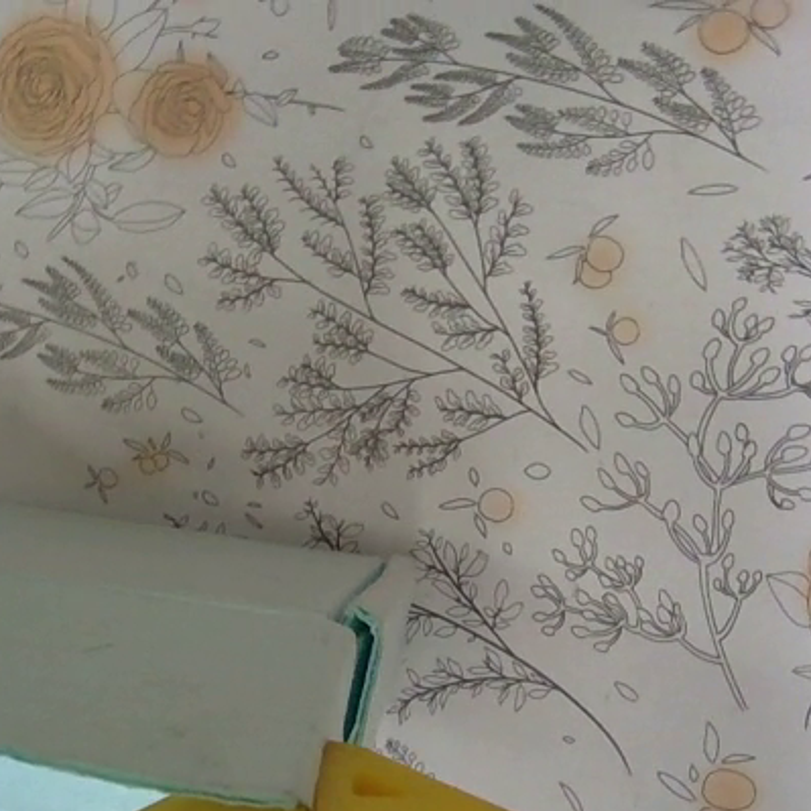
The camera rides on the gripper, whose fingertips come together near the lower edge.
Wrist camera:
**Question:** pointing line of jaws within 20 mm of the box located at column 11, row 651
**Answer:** no

